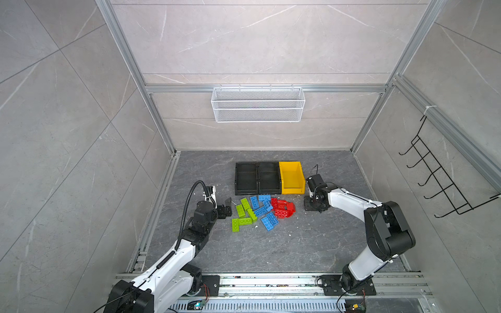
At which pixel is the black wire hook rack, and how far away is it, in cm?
(462, 205), 58.9 cm
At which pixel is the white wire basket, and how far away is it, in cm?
(289, 107), 95.7 cm
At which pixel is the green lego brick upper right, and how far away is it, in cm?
(245, 204), 96.3 cm
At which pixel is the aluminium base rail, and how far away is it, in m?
(419, 292), 0.737 m
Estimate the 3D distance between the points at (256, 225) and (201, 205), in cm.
35.8
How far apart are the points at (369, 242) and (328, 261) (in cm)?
36.8
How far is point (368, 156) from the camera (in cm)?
115.0
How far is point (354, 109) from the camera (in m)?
1.049
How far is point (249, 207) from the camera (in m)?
0.950
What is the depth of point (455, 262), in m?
0.649
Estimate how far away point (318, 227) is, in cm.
90.9
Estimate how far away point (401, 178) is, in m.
0.886
